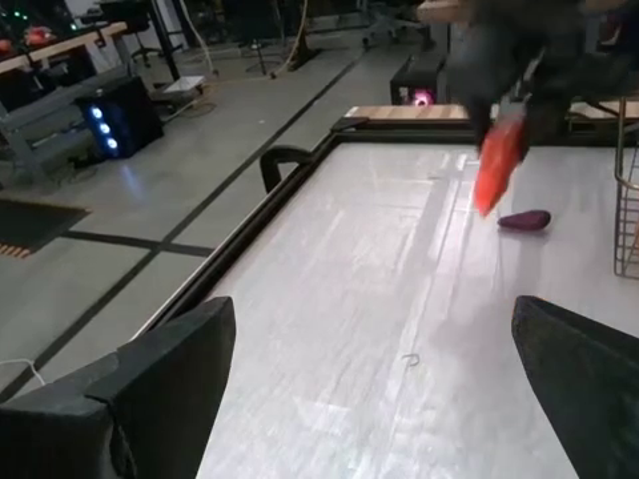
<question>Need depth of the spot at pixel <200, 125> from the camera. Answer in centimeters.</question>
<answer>Approx. 341.4 cm</answer>
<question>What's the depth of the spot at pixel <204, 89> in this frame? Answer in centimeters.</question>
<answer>Approx. 406.5 cm</answer>
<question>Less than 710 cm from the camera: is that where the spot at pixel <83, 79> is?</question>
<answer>Yes</answer>
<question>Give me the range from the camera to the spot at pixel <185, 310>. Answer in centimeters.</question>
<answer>Approx. 49.8 cm</answer>
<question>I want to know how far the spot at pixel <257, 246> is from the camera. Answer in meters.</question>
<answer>Approx. 0.581 m</answer>
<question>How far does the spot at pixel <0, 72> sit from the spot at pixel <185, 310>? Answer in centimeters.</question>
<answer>Approx. 284.0 cm</answer>
